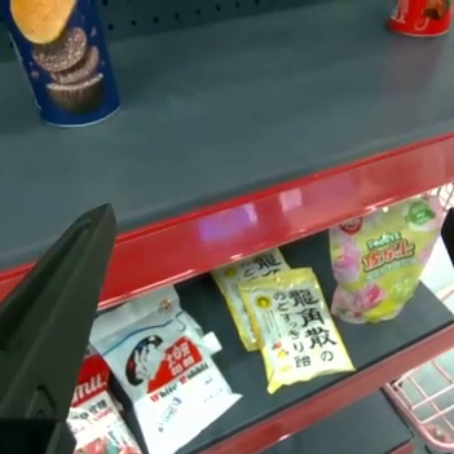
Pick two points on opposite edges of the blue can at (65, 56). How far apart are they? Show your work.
Physical size ~ 6.1 cm
Opposite edges: (25, 68), (105, 45)
Size in the image = sqrt((105 - 25)**2 + (68 - 45)**2) = 83 px
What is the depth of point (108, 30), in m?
0.45
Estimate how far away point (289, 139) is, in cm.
31.1
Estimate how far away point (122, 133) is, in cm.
32.4
